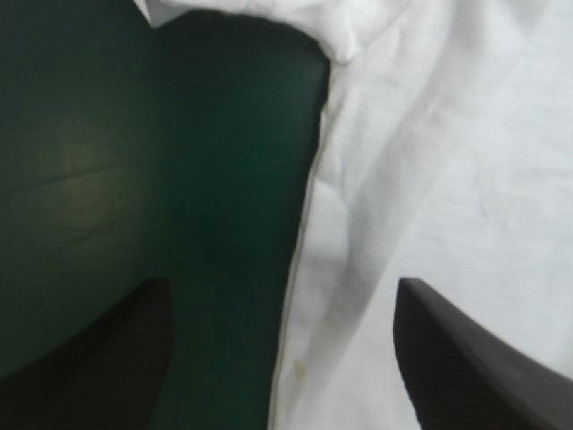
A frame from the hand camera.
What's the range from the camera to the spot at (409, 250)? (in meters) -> 0.149 m.
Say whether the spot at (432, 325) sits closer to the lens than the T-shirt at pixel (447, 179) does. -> Yes.
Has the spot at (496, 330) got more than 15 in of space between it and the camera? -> No.
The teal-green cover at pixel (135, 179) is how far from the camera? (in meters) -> 0.142 m.
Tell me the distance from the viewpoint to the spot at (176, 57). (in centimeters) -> 13.2 cm.
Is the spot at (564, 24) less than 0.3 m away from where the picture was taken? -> Yes.
